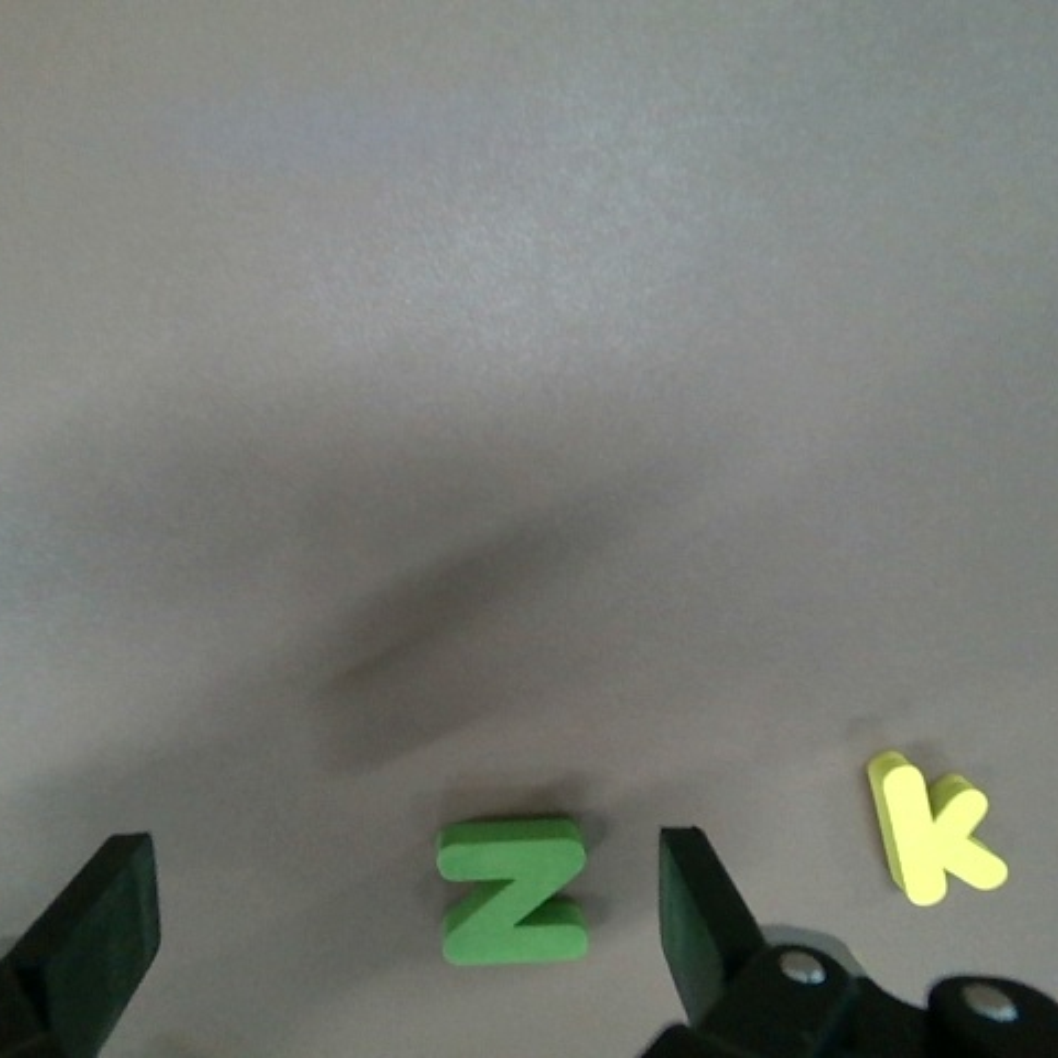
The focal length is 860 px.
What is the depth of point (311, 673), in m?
0.18
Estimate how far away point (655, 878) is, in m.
0.19
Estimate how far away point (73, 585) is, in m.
0.18
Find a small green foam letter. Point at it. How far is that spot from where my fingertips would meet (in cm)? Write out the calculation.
Where the fingertips would meet: pixel (409, 843), depth ≈ 16.4 cm
Small green foam letter: pixel (512, 920), depth ≈ 18.4 cm
Ahead = object depth - fingertip depth = 18.4 - 16.4 = 2.0 cm
Right of the fingertips ≈ 2.1 cm
Down from the fingertips ≈ 2.4 cm
Total distance = √(ahead² + right² + down²) = √(2.0² + 2.1² + 2.4²) = 3.8 cm
